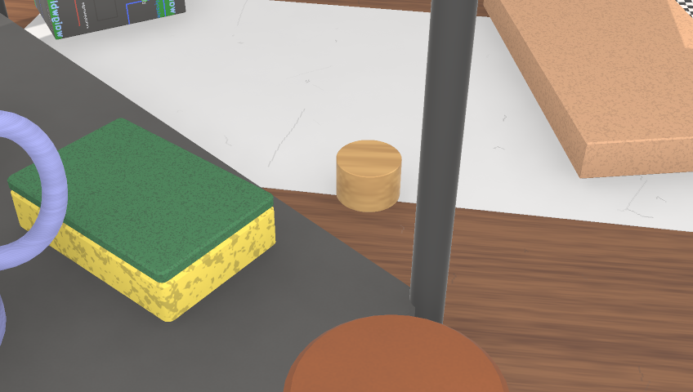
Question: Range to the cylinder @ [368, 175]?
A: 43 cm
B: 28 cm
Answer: A

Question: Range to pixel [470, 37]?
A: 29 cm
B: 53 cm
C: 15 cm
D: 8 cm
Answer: A

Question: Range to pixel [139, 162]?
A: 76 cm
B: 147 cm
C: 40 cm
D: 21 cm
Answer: C

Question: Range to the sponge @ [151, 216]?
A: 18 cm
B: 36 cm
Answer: B

